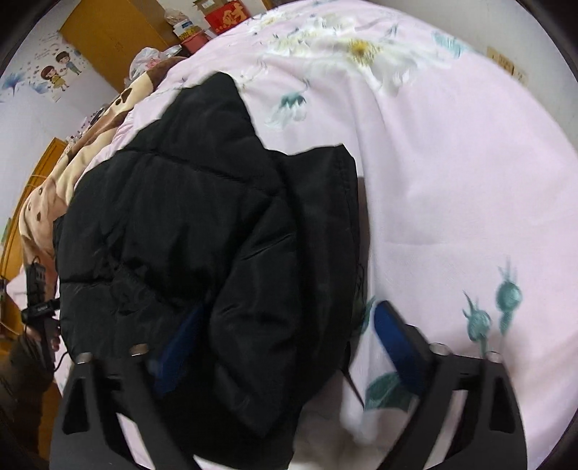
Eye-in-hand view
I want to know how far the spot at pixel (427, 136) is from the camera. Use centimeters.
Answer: 11.9 centimeters
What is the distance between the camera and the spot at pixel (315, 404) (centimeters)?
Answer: 11.4 centimeters
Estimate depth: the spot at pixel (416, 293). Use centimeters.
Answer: 10.4 centimeters
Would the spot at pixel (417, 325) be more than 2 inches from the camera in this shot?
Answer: yep
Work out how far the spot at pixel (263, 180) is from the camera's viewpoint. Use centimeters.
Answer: 11.2 centimeters
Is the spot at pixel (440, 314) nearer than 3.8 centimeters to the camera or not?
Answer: nope
